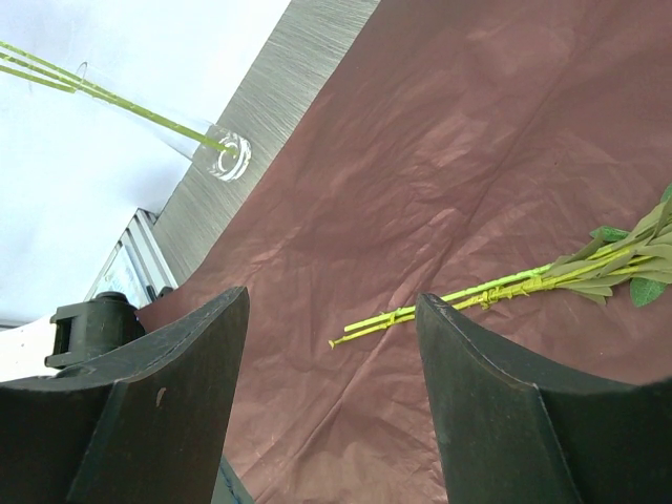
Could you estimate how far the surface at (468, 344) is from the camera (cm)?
9.2 cm

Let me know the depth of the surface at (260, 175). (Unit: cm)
53.9 cm

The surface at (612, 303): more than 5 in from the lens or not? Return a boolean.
true

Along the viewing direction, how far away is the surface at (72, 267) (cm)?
73.9 cm

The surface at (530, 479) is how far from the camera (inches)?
2.6 in

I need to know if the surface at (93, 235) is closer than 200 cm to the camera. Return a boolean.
true

